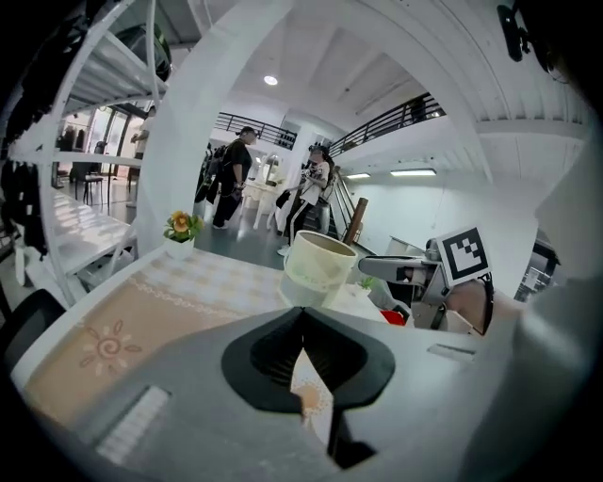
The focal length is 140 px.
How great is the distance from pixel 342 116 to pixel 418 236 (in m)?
4.740

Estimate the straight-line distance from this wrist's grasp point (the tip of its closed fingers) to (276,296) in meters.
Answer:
0.300

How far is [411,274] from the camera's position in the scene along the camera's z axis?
16.8 centimetres

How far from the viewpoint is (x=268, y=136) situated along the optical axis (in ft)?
14.838

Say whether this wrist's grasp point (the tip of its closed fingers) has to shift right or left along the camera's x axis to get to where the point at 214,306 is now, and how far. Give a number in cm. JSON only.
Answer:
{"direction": "left", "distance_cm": 19.6}

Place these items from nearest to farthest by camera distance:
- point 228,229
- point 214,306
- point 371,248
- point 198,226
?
1. point 214,306
2. point 198,226
3. point 228,229
4. point 371,248

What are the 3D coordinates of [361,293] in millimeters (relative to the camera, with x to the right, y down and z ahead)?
(236, 207, 500)

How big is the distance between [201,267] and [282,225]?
2356 millimetres

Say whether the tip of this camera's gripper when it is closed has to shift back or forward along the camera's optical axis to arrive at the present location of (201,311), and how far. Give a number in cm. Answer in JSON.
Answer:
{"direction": "forward", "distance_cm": 13.2}

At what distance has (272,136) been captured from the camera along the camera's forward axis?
14.902ft

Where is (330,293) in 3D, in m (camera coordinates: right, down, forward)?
(0.076, 0.135, 0.338)

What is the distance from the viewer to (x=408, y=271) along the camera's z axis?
0.170 metres

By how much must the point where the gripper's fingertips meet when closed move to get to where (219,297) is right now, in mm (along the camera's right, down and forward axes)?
(-201, 85, 190)

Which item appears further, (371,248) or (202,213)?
(371,248)

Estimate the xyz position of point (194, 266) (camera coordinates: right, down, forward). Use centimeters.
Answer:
(-30.8, 8.1, 35.8)

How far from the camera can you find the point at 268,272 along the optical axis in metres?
0.483

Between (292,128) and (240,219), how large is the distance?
13.952 ft

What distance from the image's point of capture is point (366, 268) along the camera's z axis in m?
0.213

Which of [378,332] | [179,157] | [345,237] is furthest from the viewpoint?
[345,237]

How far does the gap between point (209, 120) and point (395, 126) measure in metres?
3.481

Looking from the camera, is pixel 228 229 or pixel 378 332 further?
pixel 228 229

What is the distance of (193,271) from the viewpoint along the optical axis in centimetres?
34.0

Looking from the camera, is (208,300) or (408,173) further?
(408,173)

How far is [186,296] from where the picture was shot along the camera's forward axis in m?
0.256

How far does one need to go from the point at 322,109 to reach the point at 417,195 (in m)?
4.236

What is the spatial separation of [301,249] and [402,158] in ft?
11.623

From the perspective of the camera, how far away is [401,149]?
2.075 meters
